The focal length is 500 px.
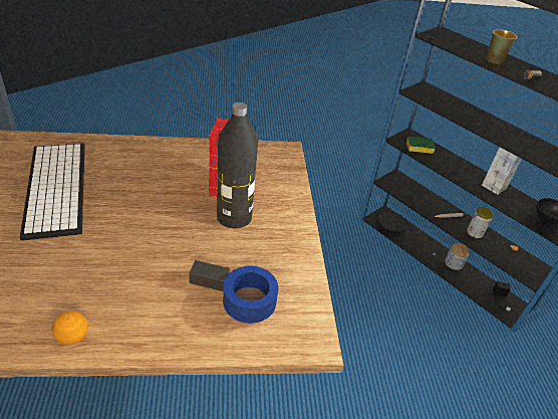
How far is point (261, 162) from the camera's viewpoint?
1430mm

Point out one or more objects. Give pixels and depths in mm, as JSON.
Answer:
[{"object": "bottle", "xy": [236, 169], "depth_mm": 1096}, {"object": "box", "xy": [208, 275], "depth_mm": 1049}, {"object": "keyboard", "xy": [54, 192], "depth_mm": 1228}]

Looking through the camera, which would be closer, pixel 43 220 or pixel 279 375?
pixel 43 220

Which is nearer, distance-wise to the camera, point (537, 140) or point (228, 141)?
point (228, 141)

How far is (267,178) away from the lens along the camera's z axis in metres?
1.38

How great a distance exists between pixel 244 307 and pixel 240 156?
1.057 ft

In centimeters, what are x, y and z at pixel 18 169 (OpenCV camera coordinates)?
(-68.3, -10.5, 130.3)

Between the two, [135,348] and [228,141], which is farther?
[228,141]

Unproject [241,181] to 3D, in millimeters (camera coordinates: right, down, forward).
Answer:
(-86, -63, 1121)

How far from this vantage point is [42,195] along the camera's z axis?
121.2 cm

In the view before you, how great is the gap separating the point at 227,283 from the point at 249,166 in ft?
0.87

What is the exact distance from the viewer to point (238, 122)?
1049mm

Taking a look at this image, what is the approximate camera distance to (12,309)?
0.98 m

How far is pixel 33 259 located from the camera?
108.0cm

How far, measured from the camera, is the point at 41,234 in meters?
1.12

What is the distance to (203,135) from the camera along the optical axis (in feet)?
9.57

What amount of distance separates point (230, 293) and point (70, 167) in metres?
0.61

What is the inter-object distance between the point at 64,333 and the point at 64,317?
30mm
